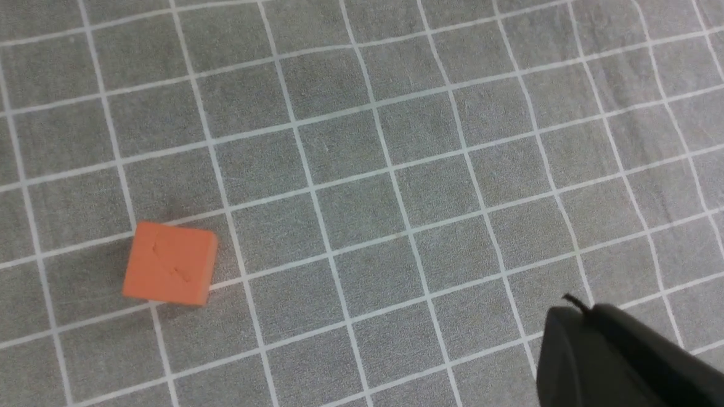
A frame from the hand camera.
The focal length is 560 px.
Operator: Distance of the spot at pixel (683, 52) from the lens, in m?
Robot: 0.393
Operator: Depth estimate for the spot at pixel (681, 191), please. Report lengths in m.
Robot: 0.369
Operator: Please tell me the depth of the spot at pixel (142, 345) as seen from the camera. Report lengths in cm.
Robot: 29.0
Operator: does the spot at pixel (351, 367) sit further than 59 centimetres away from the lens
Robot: no
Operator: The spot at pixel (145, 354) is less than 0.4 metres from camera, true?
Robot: yes
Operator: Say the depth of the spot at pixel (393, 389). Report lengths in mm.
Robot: 308
